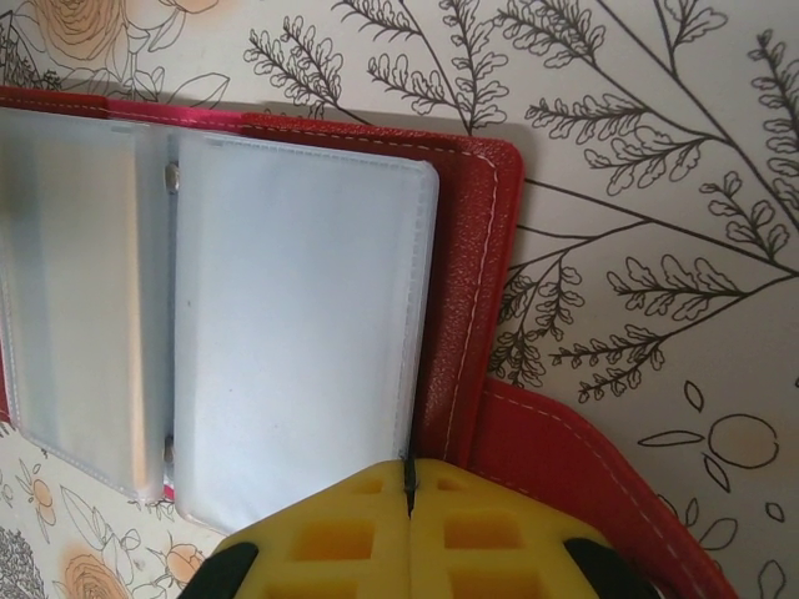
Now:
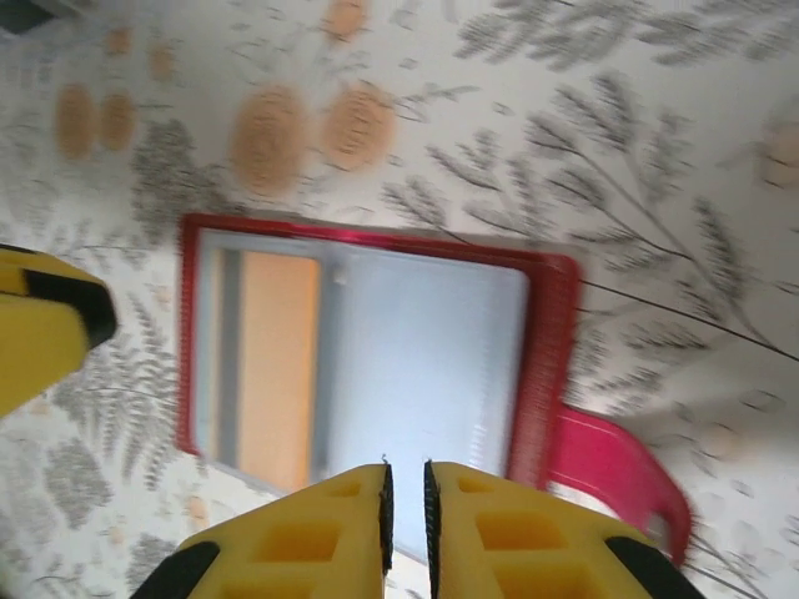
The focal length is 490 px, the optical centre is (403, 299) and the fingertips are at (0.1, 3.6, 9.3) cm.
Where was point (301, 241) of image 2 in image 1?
[118, 124]
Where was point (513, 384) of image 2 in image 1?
[413, 341]
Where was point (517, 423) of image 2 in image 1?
[420, 398]
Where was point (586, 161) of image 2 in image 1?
out of view
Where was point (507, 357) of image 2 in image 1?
[404, 299]
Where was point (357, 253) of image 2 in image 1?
[203, 144]
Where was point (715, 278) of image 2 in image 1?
[773, 179]
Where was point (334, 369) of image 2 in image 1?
[175, 316]
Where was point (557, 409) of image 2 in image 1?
[483, 382]
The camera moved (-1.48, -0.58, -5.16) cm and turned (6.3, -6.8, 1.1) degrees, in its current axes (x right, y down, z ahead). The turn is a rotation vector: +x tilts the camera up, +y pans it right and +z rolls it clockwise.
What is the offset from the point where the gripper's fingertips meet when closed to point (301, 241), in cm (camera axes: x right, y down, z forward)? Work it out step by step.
Match in image 1: (118, 124)
Lens distortion: small
Without the rotation = (118, 124) rotated by (-6.3, 6.8, -1.1) degrees = (196, 195)
Disparity in x = 196 − 301 = -105 px
Pixels from centre = 196 − 403 = -207 px
Depth = (focal length × move right − pixels from centre × move ahead) / disparity = (490 × (-1.48) − (-207) × (-5.16)) / (-105) = (-725.2 − 1068.12) / (-105) = -1793.32 / (-105) = 17.1 cm
Right of the camera = (x − centre x) × depth / focal length = (301 − 403) × 17.1 / 490 = -3.6 cm
Down from the camera = (y − centre y) × depth / focal length = (241 − 299) × 17.1 / 490 = -2.0 cm
Offset = (right, down, depth) − fingertips = (-3.6, -2.0, 17.1) − (0.1, 3.6, 9.3) = (-3.7, -5.6, 7.8) cm
Would the fingertips close on that exact spot? no
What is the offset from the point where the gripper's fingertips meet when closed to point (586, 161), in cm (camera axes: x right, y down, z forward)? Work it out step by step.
Match in image 1: out of view, so can't triangulate
Depth by eye ≈ 12.8 cm
Right of the camera = (x − centre x) × depth / focal length = (586 − 403) × 12.8 / 490 = 4.8 cm
Down from the camera = (y − centre y) × depth / focal length = (161 − 299) × 12.8 / 490 = -3.6 cm
Offset = (right, down, depth) − fingertips = (4.8, -3.6, 12.8) − (0.1, 3.6, 9.3) = (4.7, -7.2, 3.5) cm
Would the fingertips close on that exact spot? no
